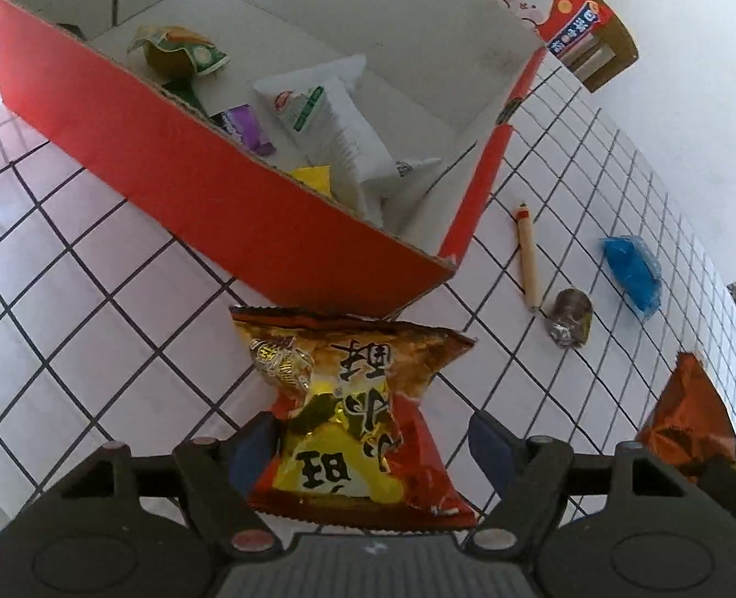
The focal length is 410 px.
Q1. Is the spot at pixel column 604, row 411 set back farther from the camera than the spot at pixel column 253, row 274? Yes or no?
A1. Yes.

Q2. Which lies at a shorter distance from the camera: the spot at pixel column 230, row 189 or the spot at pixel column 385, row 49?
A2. spot at pixel column 230, row 189

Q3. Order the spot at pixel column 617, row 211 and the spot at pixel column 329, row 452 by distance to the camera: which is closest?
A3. spot at pixel column 329, row 452

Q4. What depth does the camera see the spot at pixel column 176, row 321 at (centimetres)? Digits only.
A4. 18.2

